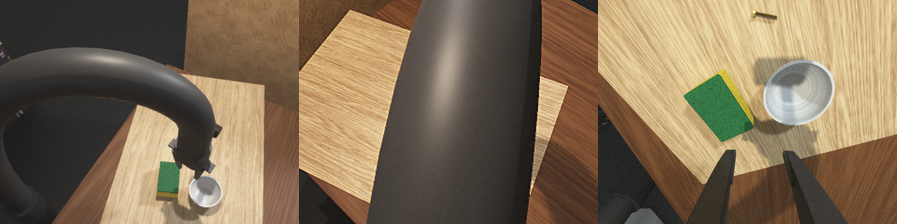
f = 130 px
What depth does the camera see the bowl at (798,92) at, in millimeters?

201

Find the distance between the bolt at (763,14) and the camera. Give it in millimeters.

158

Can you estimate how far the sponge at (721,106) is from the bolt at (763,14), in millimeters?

122

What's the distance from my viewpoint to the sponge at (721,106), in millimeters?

179

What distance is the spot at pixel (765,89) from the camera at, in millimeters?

168

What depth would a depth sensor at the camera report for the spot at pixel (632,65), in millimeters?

199

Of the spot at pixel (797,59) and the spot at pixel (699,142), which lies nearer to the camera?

spot at pixel (797,59)

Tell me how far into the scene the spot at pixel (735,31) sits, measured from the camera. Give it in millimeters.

172

